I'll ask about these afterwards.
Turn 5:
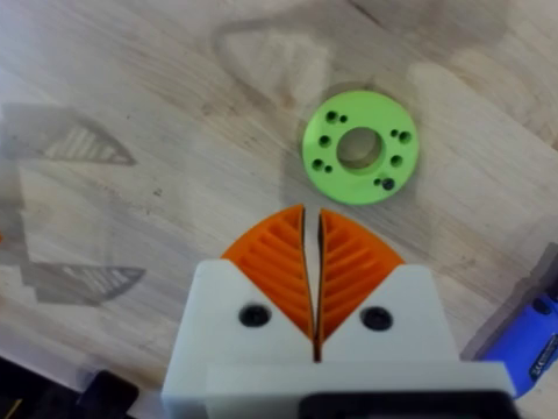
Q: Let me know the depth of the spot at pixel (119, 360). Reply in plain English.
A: It's 43.0 centimetres away.
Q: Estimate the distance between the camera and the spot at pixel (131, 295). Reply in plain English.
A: I'd say 40.0 centimetres.
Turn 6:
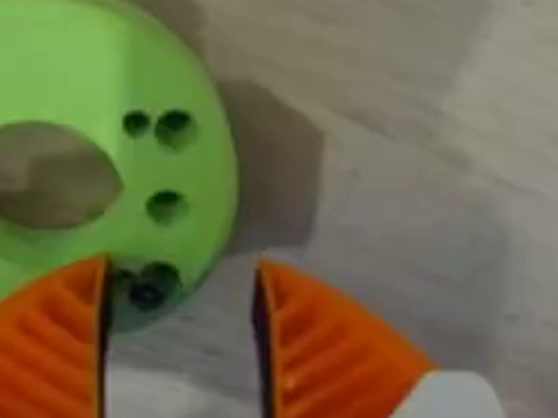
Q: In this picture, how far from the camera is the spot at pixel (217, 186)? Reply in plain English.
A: I'd say 18.4 centimetres.
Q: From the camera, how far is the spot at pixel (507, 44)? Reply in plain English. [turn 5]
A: Depth: 30.2 centimetres.
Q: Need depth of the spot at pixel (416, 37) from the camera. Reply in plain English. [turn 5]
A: Roughly 30.4 centimetres from the viewpoint.
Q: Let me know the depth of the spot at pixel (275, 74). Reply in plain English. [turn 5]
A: Around 31.9 centimetres.
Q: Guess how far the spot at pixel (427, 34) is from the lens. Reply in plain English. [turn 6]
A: 19.5 centimetres, roughly.
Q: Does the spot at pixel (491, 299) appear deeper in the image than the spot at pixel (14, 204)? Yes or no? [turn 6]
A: yes
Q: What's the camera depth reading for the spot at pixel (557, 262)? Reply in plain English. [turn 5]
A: It's 36.5 centimetres away.
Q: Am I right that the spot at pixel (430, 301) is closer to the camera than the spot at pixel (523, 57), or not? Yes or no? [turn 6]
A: no
